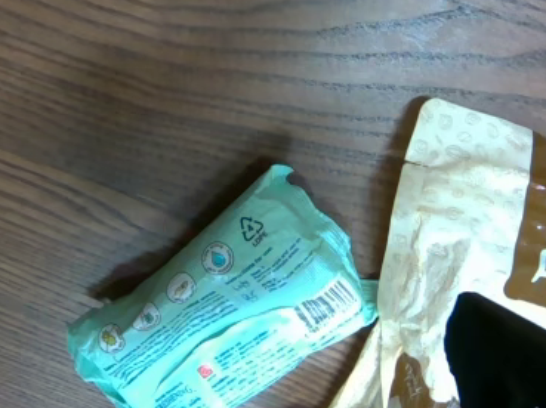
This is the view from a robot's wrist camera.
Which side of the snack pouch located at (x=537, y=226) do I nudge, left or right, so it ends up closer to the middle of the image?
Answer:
right
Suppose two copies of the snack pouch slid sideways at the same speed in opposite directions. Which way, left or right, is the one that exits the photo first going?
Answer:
right
